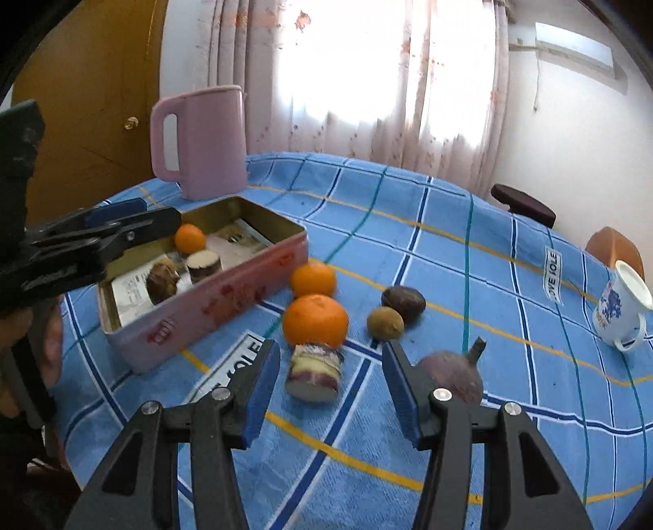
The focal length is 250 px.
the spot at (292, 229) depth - 249 millimeters
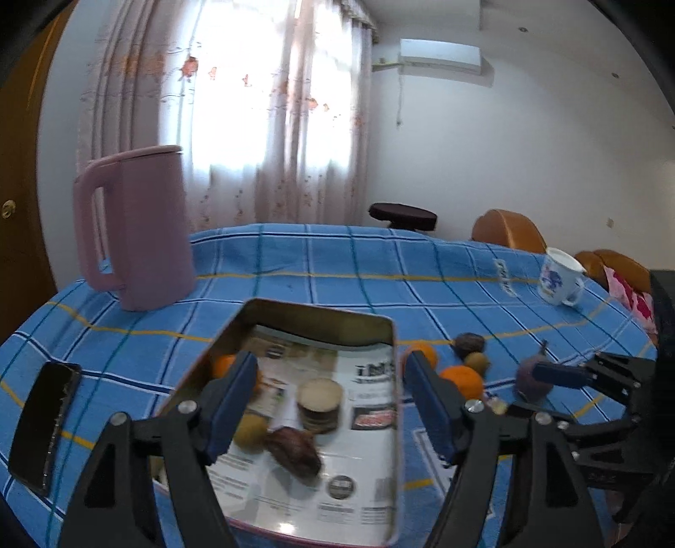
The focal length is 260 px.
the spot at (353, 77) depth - 1691 millimeters
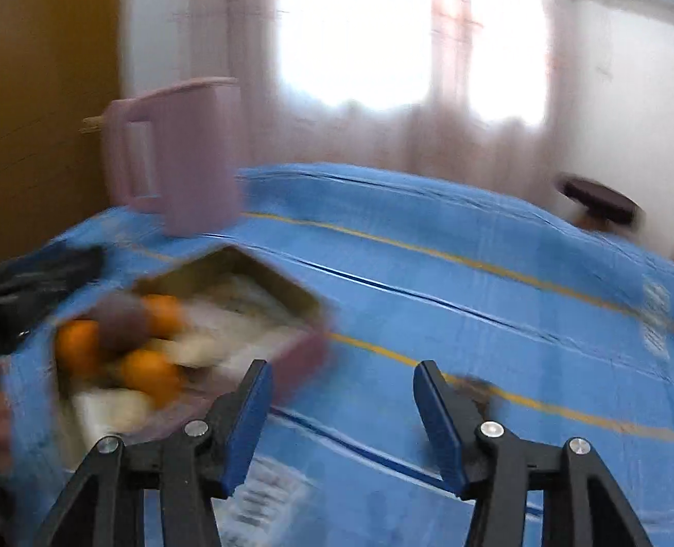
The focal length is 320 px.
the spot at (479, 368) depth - 212 millimeters
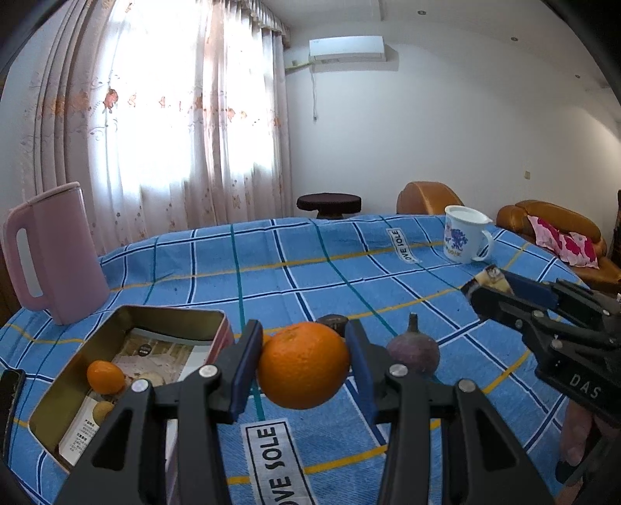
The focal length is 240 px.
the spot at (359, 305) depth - 296 millimeters
